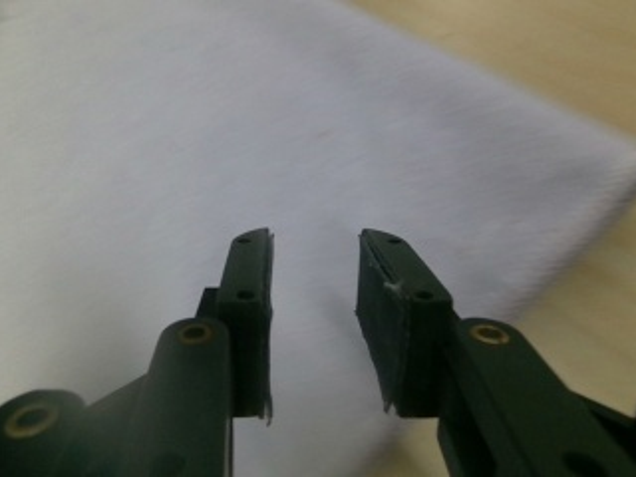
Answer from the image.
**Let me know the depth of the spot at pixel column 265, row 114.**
Maybe 20.3 cm.

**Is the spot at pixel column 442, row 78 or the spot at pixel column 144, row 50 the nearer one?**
That would be the spot at pixel column 442, row 78.

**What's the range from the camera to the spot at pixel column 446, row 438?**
Roughly 7.2 cm from the viewpoint.

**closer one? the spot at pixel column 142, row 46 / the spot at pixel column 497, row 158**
I'd say the spot at pixel column 497, row 158.

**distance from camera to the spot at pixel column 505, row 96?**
18.8 cm from the camera.

